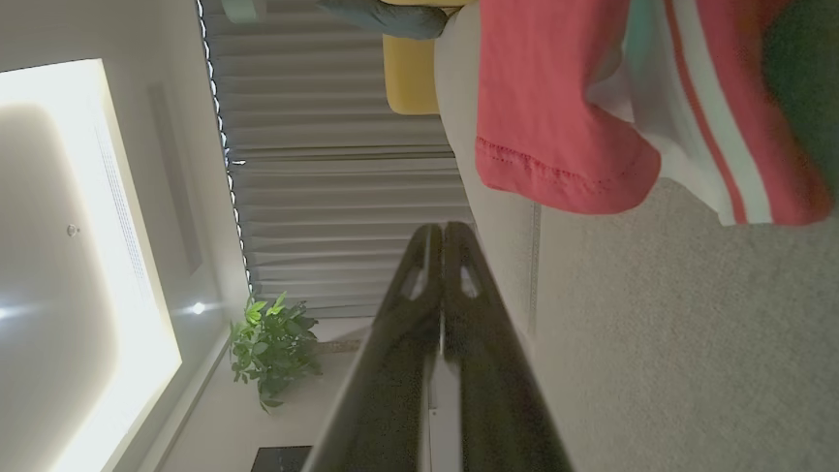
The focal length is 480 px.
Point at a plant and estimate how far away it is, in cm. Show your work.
Location: (271, 337)
Edges: (230, 356), (312, 349)
Span in the image = √((312 - 230)² + (356 - 349)²) = 82 px
Actual span ≈ 61.5 cm
Distance = focal length × actual span / span in the image = 480 × 61.5 / 82 = 360.0 cm
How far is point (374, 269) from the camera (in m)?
4.41
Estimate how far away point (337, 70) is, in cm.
379.2
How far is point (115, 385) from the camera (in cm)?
302.4
